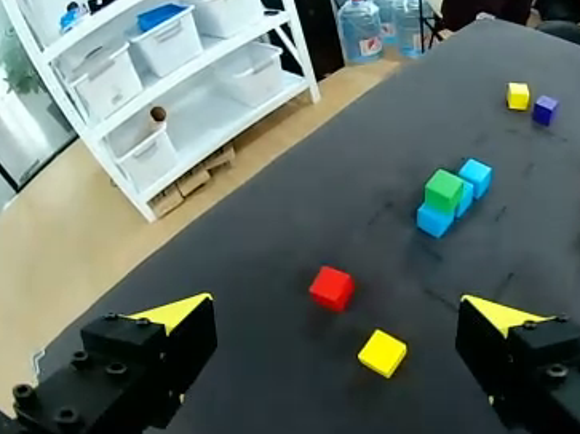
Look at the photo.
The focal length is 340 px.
> closer one? the spot at pixel 548,115 / the spot at pixel 307,131
spot at pixel 548,115
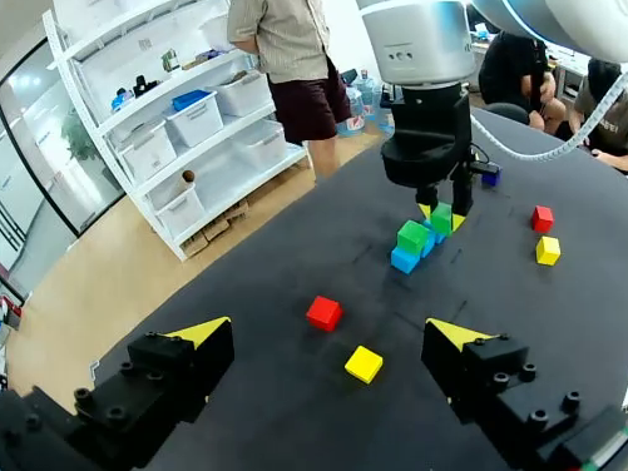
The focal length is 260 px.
> closer one? the spot at pixel 130,197 / the spot at pixel 262,98
spot at pixel 130,197
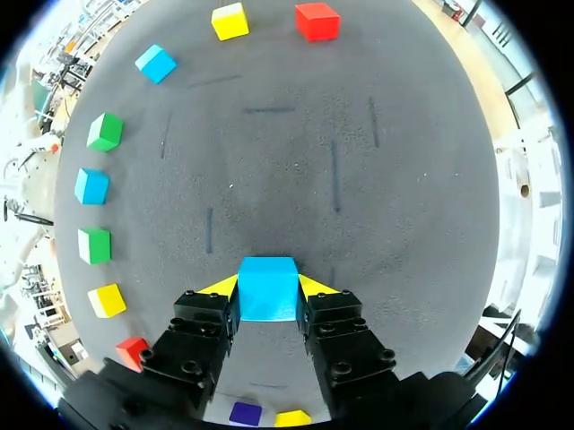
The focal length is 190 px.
> closer one? the spot at pixel 381,263 / the spot at pixel 155,193
spot at pixel 381,263
